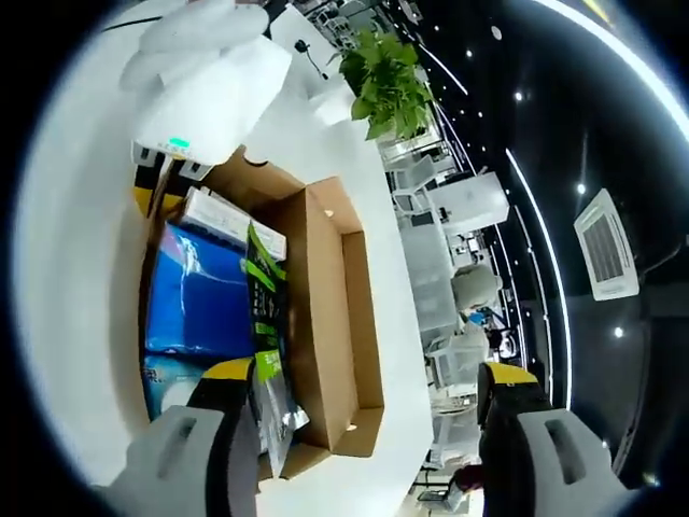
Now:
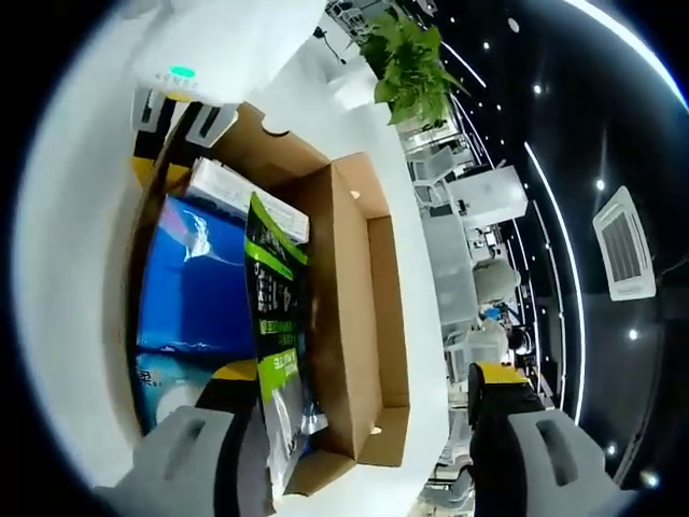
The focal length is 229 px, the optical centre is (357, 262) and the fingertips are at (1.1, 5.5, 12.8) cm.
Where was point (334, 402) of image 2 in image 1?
[311, 400]
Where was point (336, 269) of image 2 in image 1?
[309, 283]
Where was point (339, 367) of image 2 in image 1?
[314, 370]
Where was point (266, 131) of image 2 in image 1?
[248, 162]
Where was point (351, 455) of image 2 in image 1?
[327, 447]
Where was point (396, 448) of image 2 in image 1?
[368, 441]
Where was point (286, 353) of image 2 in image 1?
[273, 352]
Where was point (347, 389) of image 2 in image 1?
[320, 389]
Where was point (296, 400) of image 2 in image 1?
[281, 395]
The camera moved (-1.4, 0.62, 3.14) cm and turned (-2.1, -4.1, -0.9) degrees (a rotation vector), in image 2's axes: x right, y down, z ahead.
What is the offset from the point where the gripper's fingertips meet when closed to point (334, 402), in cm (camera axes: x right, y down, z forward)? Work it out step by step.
Same point in image 1: (311, 400)
Lens distortion: too large to triangulate
Depth by eye ≈ 16.9 cm
Right of the camera ≈ -2.0 cm
Down from the camera ≈ 12.0 cm
Offset = (right, down, depth) - fingertips = (-2.0, 12.0, 16.9) - (1.1, 5.5, 12.8) = (-3.1, 6.5, 4.1) cm
Would the fingertips close on that exact spot? no
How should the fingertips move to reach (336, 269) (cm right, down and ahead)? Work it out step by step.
Same point in image 1: (309, 283)
Lens distortion: too large to triangulate
Depth by eye ≈ 19.7 cm
Right of the camera = (x - centre x) × depth / focal length = (336 - 357) × 19.7 / 229 = -1.8 cm
Down from the camera = (y - centre y) × depth / focal length = (269 - 262) × 19.7 / 229 = 0.6 cm
Offset = (right, down, depth) - fingertips = (-1.8, 0.6, 19.7) - (1.1, 5.5, 12.8) = (-2.9, -4.9, 6.9) cm
Would the fingertips close on that exact spot? no
